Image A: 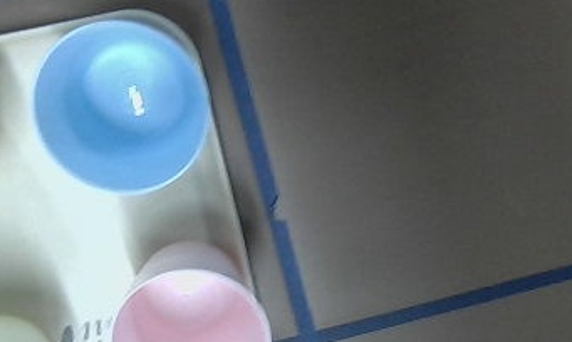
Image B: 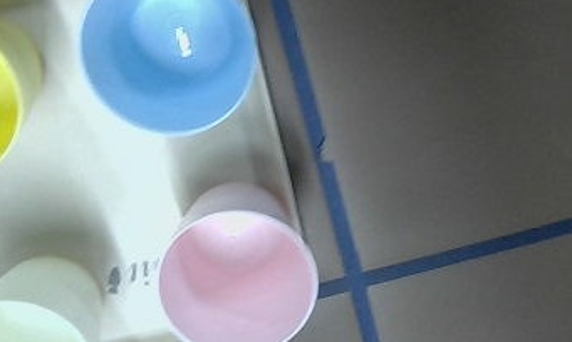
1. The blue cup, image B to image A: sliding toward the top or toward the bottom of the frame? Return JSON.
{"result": "toward the bottom"}
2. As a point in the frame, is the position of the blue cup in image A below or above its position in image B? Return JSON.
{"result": "below"}
